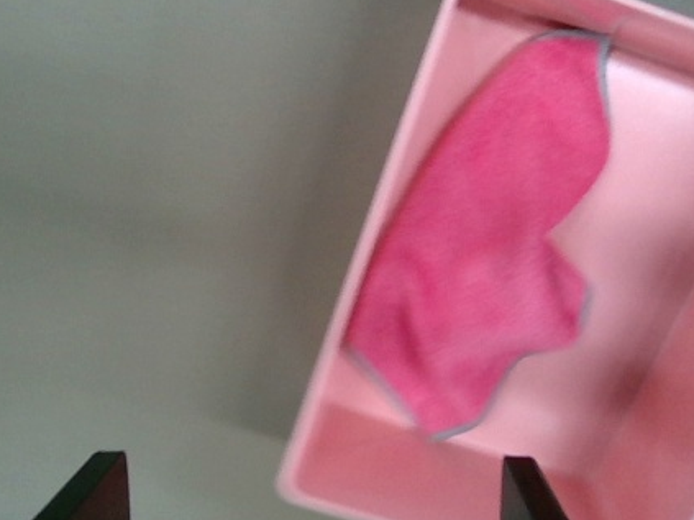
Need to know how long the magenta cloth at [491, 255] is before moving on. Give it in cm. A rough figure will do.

approximately 27 centimeters

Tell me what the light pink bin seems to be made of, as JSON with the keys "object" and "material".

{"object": "light pink bin", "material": "plastic"}

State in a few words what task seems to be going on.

Picking up or placing a cloth

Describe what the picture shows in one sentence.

A bright pink cloth with grey edging lies in a light pink bin on a plain greenish-grey surface, with two dark gripper tips visible at the bottom edge.

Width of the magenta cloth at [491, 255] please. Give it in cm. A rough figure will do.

approximately 13 centimeters

